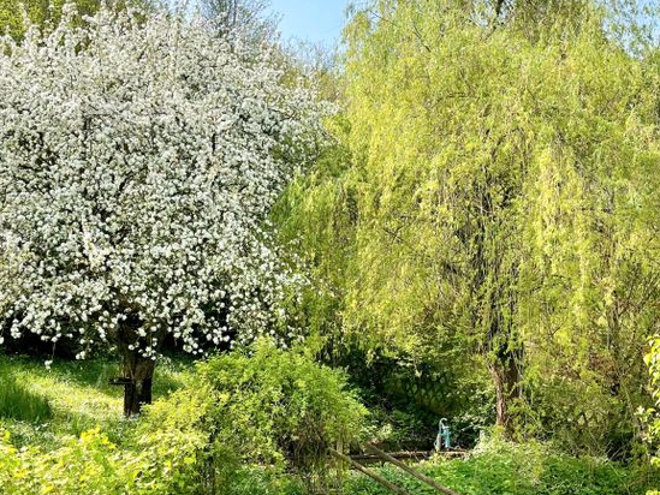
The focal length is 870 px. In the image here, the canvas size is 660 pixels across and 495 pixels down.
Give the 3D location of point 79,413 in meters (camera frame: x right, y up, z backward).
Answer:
(-4.30, -2.87, -14.79)

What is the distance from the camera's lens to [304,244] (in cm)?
1284

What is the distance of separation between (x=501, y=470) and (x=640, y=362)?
2321mm

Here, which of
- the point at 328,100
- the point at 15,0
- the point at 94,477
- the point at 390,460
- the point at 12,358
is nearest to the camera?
the point at 94,477

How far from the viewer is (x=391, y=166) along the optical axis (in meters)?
11.9

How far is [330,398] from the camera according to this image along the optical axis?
911cm

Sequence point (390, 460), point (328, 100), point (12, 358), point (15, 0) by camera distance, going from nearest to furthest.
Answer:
point (390, 460)
point (328, 100)
point (12, 358)
point (15, 0)

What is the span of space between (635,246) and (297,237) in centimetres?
485

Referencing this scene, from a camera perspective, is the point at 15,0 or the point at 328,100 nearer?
the point at 328,100

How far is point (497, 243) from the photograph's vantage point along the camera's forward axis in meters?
11.5

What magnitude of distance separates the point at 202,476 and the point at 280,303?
4702 mm

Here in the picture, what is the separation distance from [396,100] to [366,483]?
526 cm

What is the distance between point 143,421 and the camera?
9.30 metres

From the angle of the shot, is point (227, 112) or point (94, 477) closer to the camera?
point (94, 477)

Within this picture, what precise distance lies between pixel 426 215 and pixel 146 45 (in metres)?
5.23

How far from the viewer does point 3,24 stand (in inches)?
785

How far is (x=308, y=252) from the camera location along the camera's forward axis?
12.8 m

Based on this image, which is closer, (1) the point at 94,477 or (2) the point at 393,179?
(1) the point at 94,477

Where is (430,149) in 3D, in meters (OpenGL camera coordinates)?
(1.38, 1.33, -11.91)

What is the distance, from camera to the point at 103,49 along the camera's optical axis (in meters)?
13.3

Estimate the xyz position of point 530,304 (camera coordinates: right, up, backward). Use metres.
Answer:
(2.55, -0.73, -10.94)

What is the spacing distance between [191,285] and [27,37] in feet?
15.6

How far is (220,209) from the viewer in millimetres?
12387
